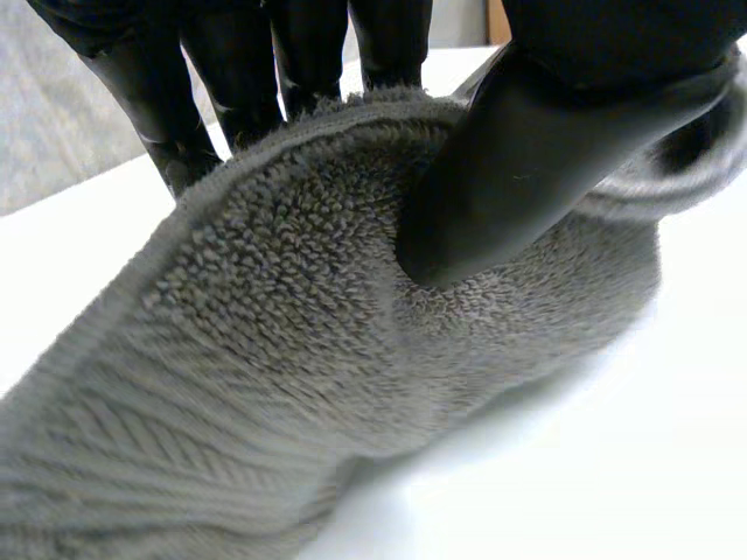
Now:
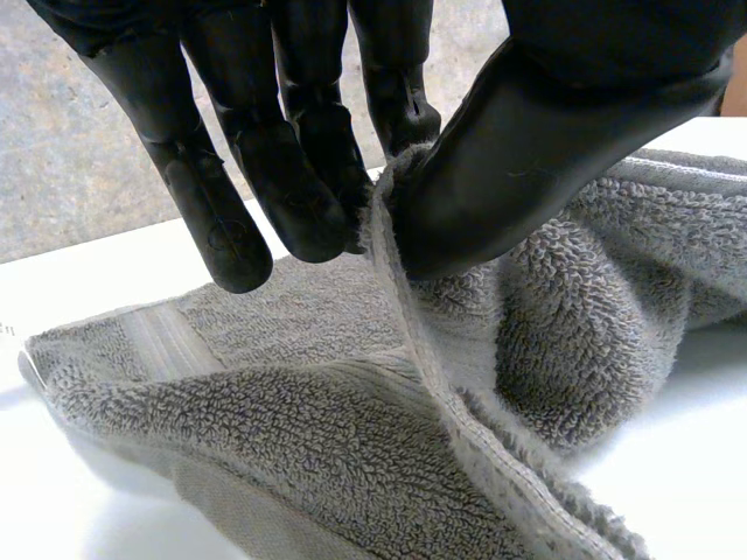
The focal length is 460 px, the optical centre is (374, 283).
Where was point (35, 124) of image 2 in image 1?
out of view
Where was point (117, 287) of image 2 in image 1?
out of view
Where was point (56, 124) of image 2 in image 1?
out of view
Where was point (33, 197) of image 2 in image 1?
out of view
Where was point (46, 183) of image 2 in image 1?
out of view
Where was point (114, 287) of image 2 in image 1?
out of view
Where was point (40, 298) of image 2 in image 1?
out of view
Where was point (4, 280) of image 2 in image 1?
out of view
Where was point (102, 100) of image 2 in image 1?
out of view
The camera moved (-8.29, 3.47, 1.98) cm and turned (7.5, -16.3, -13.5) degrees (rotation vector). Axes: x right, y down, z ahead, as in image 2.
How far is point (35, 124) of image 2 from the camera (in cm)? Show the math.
Match in image 1: out of view, so can't triangulate
Depth by eye ≈ 50.9 cm
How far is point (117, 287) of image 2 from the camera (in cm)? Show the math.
Match in image 1: out of view, so can't triangulate
Depth by eye ≈ 43.4 cm
